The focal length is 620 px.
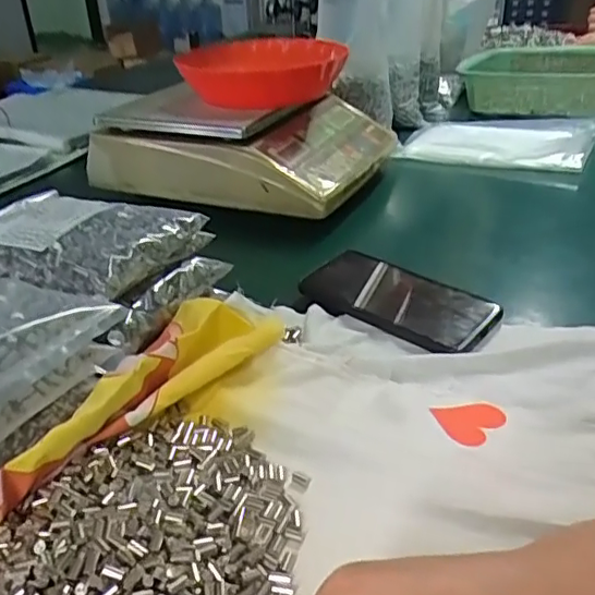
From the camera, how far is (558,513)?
13.10 inches

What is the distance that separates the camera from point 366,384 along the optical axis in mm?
441

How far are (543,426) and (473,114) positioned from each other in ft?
2.554

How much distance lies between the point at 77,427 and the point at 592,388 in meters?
0.336

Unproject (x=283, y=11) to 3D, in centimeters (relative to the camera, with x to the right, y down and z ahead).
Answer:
(-3.2, -67.9, 147.0)

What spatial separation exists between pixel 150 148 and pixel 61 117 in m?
0.647

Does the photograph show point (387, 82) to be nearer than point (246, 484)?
No

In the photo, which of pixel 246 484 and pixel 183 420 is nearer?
pixel 246 484

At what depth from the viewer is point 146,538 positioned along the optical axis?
320 millimetres

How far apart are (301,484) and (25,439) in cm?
16.1

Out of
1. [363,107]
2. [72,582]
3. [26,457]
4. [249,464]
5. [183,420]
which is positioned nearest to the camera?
[72,582]

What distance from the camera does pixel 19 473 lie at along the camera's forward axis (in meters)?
0.336

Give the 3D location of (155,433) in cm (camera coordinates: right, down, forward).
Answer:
(-9.4, 8.9, 40.8)

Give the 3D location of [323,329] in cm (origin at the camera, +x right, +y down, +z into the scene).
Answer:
(2.1, 2.6, 50.5)

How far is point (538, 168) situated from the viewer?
0.791 m

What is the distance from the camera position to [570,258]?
0.600 metres

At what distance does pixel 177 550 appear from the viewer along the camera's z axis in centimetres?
31.4

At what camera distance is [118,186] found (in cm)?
75.7

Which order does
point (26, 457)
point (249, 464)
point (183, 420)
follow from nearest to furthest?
point (26, 457)
point (249, 464)
point (183, 420)

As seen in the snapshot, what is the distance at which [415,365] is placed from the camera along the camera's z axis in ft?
1.475

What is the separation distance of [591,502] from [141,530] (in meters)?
0.244

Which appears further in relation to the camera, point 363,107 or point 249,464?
point 363,107

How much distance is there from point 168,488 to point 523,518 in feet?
0.648
